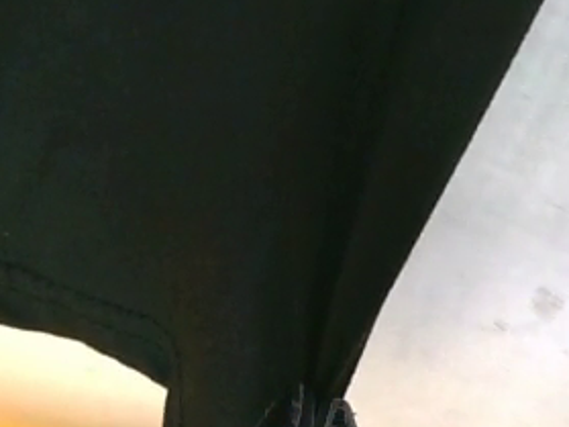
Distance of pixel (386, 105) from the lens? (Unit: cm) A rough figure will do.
about 16 centimeters

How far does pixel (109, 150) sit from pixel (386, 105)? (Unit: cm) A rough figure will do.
about 6 centimeters

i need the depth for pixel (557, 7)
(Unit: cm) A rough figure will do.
about 15 centimeters

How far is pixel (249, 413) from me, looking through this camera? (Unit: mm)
about 185 millimeters

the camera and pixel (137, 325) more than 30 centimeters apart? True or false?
false

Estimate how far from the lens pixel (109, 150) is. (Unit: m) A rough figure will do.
about 0.18 meters

